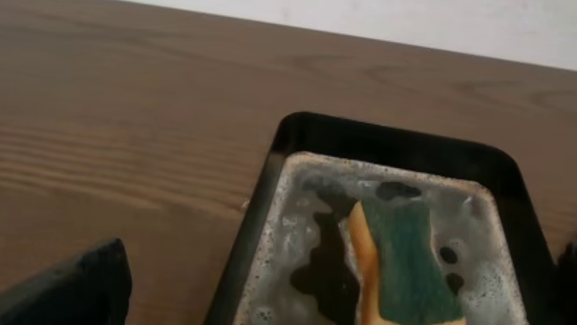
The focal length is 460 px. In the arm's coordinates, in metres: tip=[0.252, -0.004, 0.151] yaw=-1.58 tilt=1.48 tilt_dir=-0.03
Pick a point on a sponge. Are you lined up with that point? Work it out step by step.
Sponge: at (406, 269)
Spot straight below the gripper: below the image
Gap right in the image ≈ 0.060 m
Gap up in the image ≈ 0.111 m
Image right, in the arm's axes = (cos(yaw), sin(yaw)) = (cos(-1.58), sin(-1.58)) = (-0.009, -1.000)
Image up, in the arm's axes = (-sin(yaw), cos(yaw)) = (1.000, -0.009)
Move = gap right * image right + gap up * image up = 0.060 * (-0.009, -1.000) + 0.111 * (1.000, -0.009) = (0.110, -0.061) m
Goal = tip + move = (0.252, -0.004) + (0.110, -0.061) = (0.362, -0.065) m
Length of the move = sqrt(0.110^2 + (-0.061)^2) = 0.126 m
Lined up (within 0.02 m)? 0.126 >= 0.02, so no
